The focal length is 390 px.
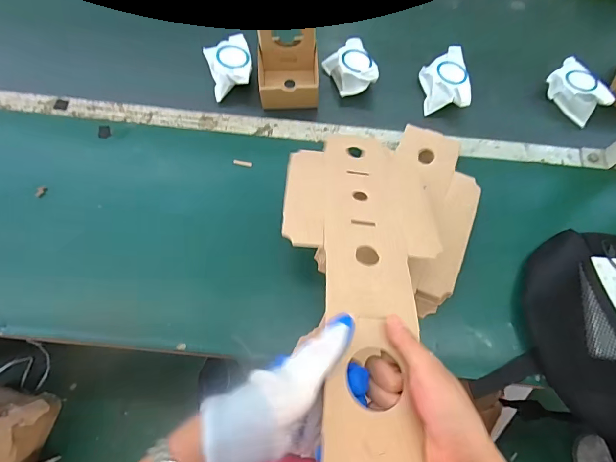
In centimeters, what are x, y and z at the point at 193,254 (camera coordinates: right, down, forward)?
(-16.9, 3.5, 59.1)

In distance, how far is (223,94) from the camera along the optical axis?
26.75 inches

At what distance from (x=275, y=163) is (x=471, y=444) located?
47.4 cm

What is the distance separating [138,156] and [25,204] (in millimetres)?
173

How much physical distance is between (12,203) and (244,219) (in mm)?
342

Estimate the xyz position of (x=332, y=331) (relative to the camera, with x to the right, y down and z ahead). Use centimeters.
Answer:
(2.2, 8.3, 32.1)

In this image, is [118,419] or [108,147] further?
[118,419]

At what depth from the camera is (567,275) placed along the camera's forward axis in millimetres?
536

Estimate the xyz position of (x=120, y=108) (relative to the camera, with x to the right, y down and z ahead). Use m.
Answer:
(-0.316, -0.207, 0.679)

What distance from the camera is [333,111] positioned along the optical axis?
71.0 centimetres

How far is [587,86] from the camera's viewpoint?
656mm

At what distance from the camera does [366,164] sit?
0.562 metres

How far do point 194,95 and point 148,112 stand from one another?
2.064 ft

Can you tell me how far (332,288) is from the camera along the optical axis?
0.384 m

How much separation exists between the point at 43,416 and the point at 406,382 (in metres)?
1.129

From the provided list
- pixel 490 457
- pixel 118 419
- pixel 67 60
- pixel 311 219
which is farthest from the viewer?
pixel 118 419

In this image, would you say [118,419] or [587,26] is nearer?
[587,26]

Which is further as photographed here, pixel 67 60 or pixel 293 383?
pixel 67 60

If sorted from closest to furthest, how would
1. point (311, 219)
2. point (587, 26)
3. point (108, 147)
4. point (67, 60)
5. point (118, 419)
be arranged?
1. point (311, 219)
2. point (108, 147)
3. point (587, 26)
4. point (67, 60)
5. point (118, 419)

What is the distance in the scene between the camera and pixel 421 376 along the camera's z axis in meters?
0.318

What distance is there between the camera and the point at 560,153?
647 mm

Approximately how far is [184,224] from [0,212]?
10.39 inches

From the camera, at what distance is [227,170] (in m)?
0.635
